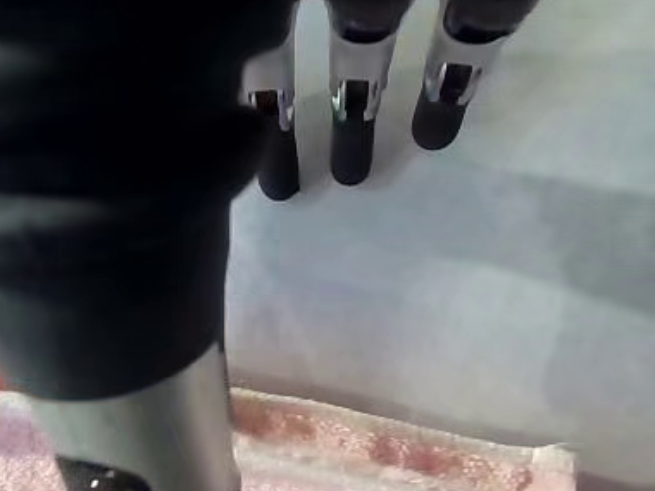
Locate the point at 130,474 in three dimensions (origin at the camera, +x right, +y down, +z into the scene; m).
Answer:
(-0.025, 0.029, 0.062)

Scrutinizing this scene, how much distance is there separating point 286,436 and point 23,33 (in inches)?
6.06

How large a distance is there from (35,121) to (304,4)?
124 mm

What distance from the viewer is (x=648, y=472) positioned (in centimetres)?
18.5

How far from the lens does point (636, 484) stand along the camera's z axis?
0.186m

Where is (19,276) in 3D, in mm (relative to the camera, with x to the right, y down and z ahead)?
(-31, 3, 50)

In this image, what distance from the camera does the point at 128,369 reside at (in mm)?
58

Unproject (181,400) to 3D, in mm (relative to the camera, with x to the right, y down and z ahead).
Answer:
(-19, 20, 63)

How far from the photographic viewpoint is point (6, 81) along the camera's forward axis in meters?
0.041

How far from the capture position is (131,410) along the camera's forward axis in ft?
0.195

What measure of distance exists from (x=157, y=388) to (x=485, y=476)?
147 mm

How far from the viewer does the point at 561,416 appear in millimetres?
182

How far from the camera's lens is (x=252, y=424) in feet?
0.554

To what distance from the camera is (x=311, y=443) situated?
17.1cm

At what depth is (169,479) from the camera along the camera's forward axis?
0.065m
